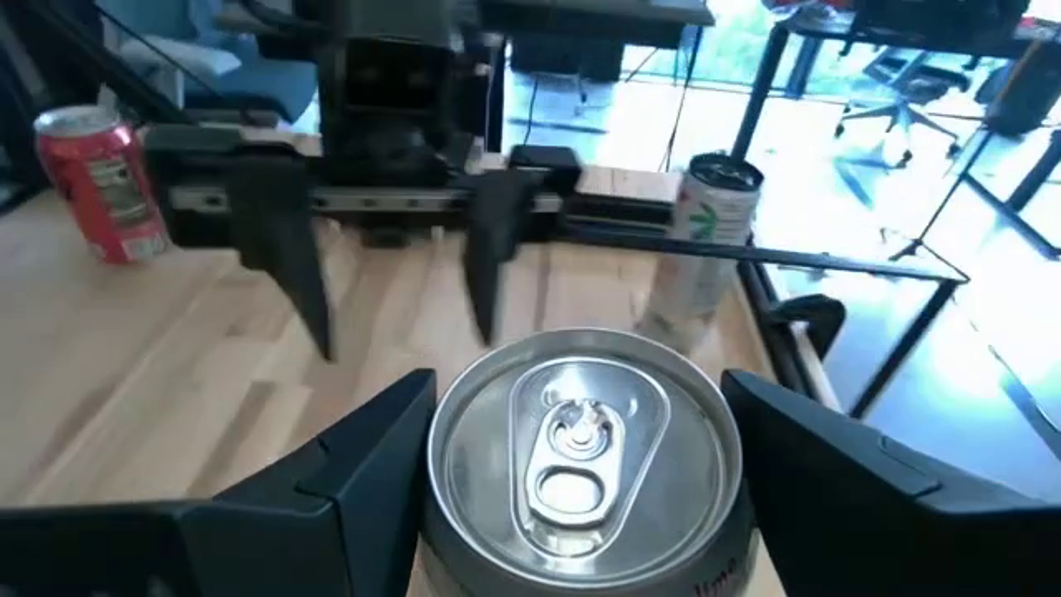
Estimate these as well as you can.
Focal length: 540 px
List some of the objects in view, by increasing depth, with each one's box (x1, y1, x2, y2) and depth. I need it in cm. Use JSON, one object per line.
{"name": "white soda can", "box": [638, 154, 763, 353], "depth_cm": 36.3}
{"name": "black desk", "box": [731, 17, 1033, 159], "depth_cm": 182.4}
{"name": "black office chair", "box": [836, 48, 971, 166], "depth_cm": 290.6}

